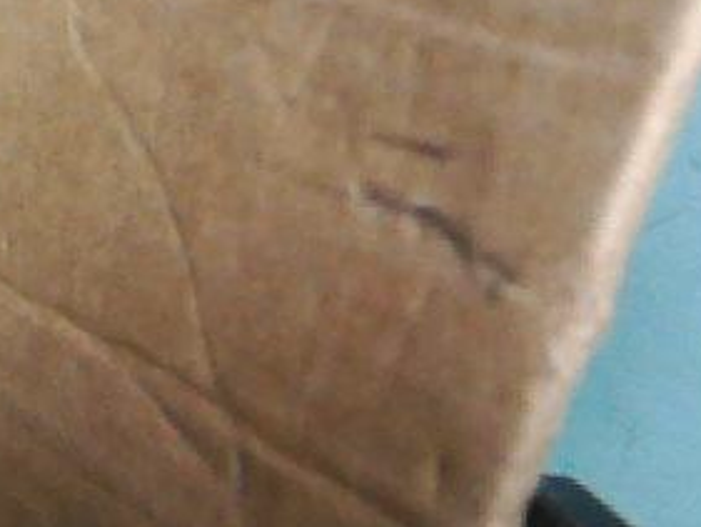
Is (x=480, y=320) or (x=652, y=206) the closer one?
(x=480, y=320)

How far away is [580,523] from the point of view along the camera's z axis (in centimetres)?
11.0

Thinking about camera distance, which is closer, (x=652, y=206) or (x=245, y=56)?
(x=245, y=56)

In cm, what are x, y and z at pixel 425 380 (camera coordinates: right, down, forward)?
(0.6, 1.0, 10.5)

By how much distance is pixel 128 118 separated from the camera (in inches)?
4.82

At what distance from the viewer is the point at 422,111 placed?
0.106 meters

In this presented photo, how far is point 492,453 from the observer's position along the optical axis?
102 mm

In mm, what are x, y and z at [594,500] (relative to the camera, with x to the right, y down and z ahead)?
(22, 22, 117)

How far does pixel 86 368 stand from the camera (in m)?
0.124

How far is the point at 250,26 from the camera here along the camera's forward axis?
115 mm

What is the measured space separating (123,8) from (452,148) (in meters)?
0.040

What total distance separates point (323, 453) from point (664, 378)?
101 mm

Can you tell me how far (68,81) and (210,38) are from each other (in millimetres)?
19

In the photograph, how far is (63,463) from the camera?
12.5 cm

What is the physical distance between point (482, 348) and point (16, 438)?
0.179 feet

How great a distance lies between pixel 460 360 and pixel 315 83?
0.028 metres

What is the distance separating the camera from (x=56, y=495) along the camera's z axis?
0.125m

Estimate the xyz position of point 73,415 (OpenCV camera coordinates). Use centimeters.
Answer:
(-2.8, 1.6, 12.4)

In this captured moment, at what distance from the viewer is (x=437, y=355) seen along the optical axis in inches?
4.11
